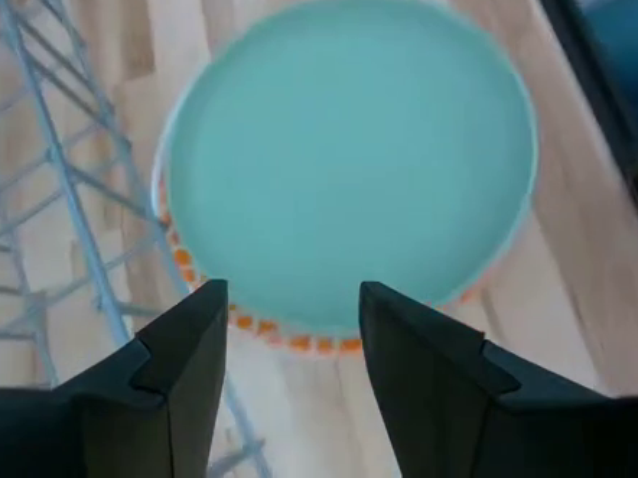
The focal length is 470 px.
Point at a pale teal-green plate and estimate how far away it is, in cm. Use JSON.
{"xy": [348, 153], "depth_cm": 28.8}
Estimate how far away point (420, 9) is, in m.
0.262
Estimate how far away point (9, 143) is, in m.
0.399
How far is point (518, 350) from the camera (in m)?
0.255
